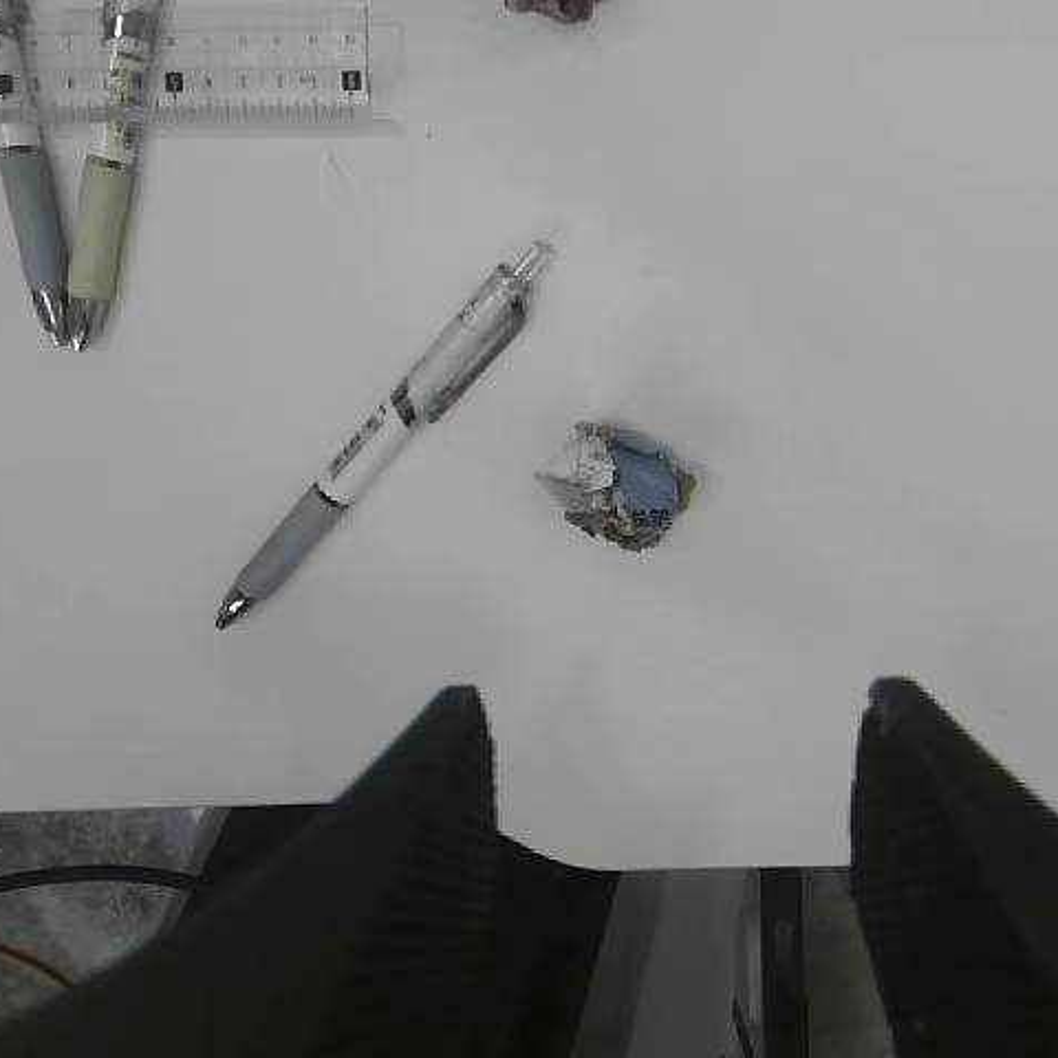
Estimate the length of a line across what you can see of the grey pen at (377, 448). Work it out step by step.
Actual size ≈ 14.9 cm
Endpoints: (223, 627), (551, 249)
Size in the image = √((551 - 223)² + (627 - 249)²) = 500 px
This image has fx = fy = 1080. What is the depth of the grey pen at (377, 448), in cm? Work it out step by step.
Depth = focal length × actual size / size in the image = 1080 × 14.9 / 500 = 32.2 cm
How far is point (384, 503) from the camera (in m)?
0.321
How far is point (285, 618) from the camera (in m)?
0.331
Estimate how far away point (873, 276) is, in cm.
29.6
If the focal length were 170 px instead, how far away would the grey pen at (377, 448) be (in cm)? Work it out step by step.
Depth = focal length × actual size / size in the image = 170 × 14.9 / 500 = 5.1 cm
